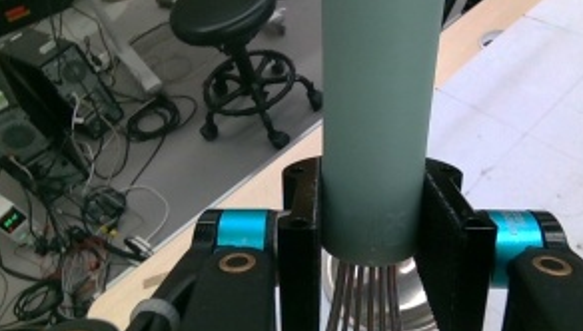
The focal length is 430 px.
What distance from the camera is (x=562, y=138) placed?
18.31 inches

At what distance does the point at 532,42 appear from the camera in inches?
22.52

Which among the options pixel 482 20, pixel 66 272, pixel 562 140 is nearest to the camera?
pixel 562 140

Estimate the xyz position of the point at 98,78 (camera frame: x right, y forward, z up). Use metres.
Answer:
(-0.661, 1.553, 0.299)

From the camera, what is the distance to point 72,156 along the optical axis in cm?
148.3

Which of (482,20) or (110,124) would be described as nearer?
(482,20)

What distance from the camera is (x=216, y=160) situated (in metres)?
1.487

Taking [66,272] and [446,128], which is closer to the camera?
[446,128]

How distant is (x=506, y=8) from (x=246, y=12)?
0.715 meters

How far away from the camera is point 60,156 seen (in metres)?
1.414

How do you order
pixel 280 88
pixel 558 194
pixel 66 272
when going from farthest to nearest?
1. pixel 280 88
2. pixel 66 272
3. pixel 558 194

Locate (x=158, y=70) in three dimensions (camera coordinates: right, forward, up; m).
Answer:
(-0.560, 1.898, 0.402)

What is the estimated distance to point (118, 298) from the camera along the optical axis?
0.486 meters

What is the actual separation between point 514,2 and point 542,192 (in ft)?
1.242

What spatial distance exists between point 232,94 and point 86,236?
0.629m

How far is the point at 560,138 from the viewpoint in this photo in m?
0.466

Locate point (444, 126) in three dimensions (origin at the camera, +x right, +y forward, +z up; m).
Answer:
(0.186, 0.515, 0.047)

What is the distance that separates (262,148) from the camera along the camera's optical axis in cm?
147.5

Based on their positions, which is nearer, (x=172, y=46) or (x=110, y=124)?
(x=110, y=124)

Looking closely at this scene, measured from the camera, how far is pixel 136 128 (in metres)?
1.649

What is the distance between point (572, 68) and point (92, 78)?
145.0 centimetres

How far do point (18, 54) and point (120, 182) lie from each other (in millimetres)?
510

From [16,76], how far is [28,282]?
0.637 metres
